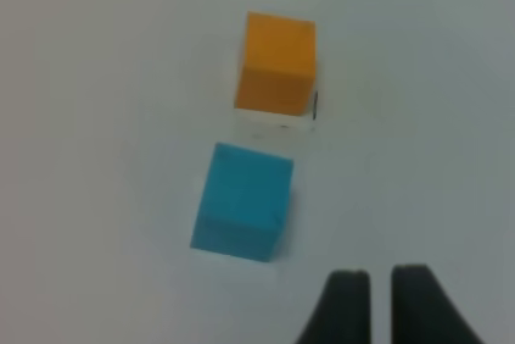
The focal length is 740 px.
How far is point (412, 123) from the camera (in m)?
0.468
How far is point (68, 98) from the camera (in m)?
0.407
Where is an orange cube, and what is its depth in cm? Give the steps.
Location: (276, 64)
Edges: (273, 114), (287, 17)
Apparent span = √((287 − 273)² + (114 − 17)²) = 98 px
True span ≈ 5.7 cm
Depth = focal length × true span / apparent span = 740 × 5.7 / 98 = 43.0 cm
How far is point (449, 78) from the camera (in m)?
0.501
